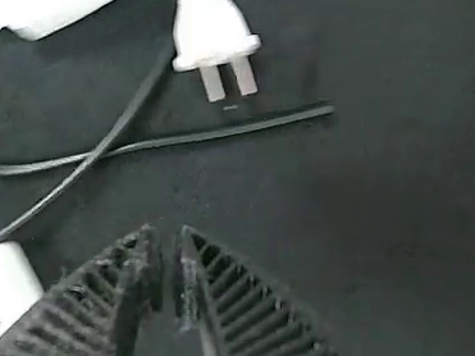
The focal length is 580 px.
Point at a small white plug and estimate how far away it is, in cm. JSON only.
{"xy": [211, 33], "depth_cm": 19.0}
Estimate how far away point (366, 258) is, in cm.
20.1
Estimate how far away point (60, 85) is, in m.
0.20
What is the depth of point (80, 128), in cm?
20.1
